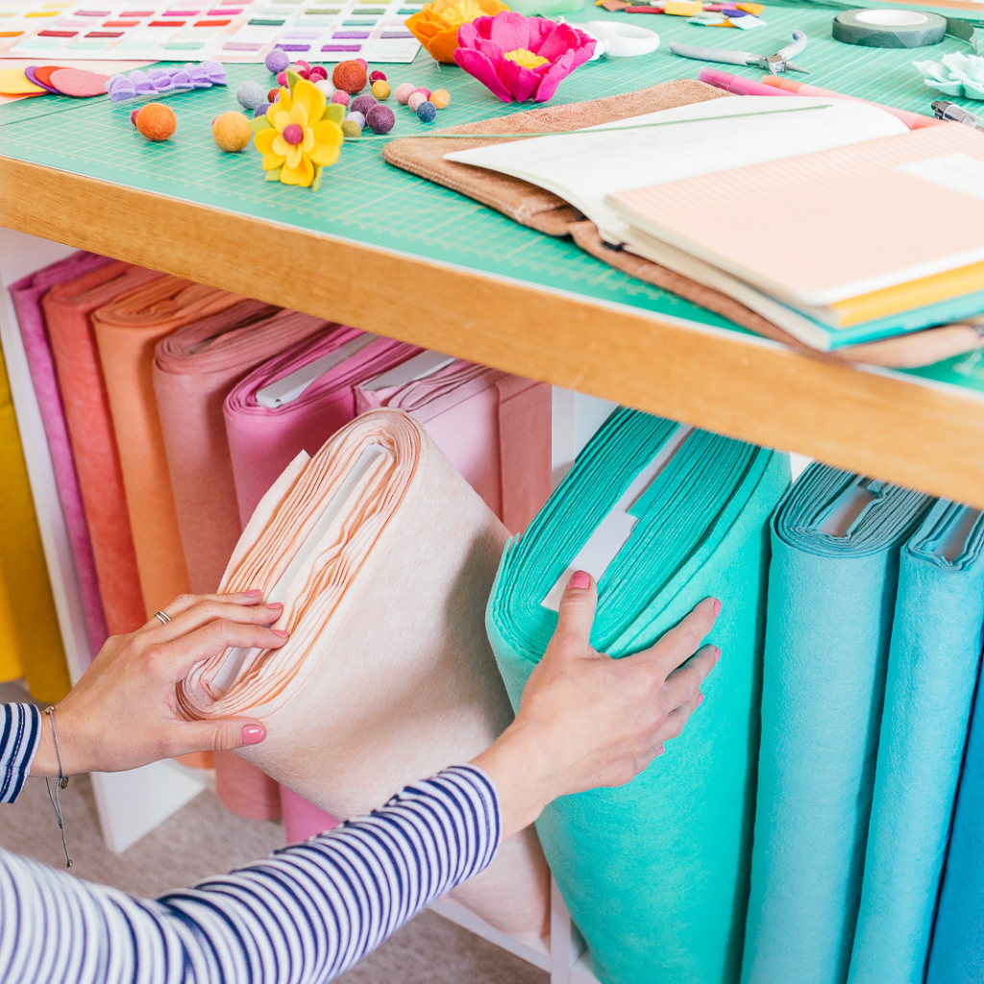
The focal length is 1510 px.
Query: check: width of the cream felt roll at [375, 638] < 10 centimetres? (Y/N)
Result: N
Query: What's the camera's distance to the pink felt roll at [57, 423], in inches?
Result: Depth: 51.5 inches.
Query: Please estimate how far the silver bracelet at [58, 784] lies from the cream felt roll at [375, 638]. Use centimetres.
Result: About 27.6 centimetres.
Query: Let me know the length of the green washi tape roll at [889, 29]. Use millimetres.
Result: My estimate is 83 millimetres.
